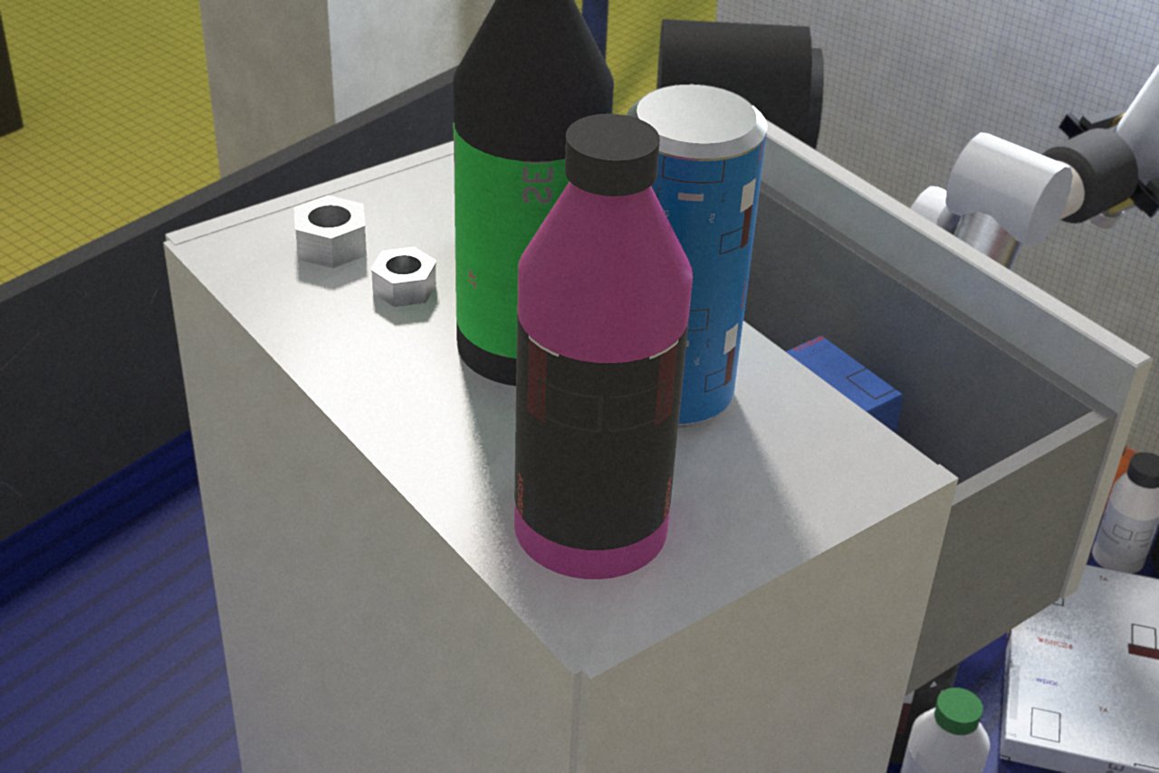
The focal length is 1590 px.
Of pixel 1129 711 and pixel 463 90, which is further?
pixel 1129 711

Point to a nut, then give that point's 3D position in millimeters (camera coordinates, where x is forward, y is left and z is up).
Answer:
(330, 232), at (736, 115, 71)

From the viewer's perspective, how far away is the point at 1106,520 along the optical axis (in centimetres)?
131.5

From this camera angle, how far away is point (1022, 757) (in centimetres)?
116.5

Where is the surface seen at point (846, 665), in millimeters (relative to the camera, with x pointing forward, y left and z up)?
(670, -112, -117)

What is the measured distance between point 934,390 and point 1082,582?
529mm

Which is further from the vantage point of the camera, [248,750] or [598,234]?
[248,750]

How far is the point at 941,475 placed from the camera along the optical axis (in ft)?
2.108

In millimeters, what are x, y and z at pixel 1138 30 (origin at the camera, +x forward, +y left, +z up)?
(1532, -537, 342)

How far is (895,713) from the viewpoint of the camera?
0.728 metres

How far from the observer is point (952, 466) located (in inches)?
33.14

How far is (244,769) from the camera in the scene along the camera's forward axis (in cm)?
99.4

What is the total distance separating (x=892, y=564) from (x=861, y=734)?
0.110 metres

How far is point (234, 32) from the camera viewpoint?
83.71 inches

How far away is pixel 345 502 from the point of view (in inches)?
26.70

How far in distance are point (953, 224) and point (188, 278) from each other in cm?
64.5

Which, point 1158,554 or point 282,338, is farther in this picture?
point 1158,554

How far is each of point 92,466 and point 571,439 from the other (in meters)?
0.906
